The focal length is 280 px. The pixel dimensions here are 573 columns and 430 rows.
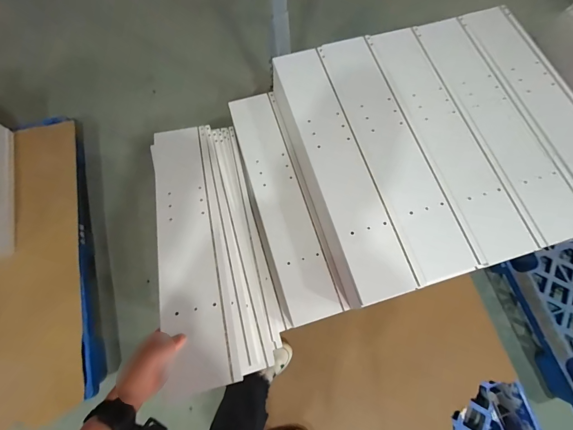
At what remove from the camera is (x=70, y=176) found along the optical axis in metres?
1.142

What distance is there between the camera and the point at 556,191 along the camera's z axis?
0.543 meters

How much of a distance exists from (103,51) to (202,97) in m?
0.606

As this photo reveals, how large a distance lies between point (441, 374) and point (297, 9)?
1969 millimetres

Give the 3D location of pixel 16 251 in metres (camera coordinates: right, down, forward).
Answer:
(-1.003, 0.138, 1.060)

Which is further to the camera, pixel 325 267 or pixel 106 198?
pixel 106 198

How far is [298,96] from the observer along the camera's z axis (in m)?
0.606

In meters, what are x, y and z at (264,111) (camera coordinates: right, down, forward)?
(-0.055, -0.260, 0.714)

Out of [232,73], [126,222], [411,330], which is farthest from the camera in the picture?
[232,73]

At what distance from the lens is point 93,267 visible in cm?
117.5

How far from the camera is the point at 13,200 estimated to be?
1099 mm

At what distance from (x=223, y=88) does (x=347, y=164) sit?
1.251m

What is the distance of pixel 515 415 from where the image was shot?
1.005m

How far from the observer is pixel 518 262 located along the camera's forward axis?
111.3cm

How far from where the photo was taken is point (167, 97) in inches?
58.39

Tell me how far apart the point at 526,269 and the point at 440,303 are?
399 mm

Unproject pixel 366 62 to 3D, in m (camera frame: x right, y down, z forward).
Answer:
(0.182, -0.343, 0.641)

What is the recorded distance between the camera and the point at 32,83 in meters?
1.318

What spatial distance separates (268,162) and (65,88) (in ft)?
4.497

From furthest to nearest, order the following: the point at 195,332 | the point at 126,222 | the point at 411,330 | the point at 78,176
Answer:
the point at 126,222, the point at 78,176, the point at 411,330, the point at 195,332

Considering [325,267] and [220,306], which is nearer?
[220,306]

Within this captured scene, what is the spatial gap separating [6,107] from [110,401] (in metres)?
1.526

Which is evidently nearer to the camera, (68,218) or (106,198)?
(68,218)
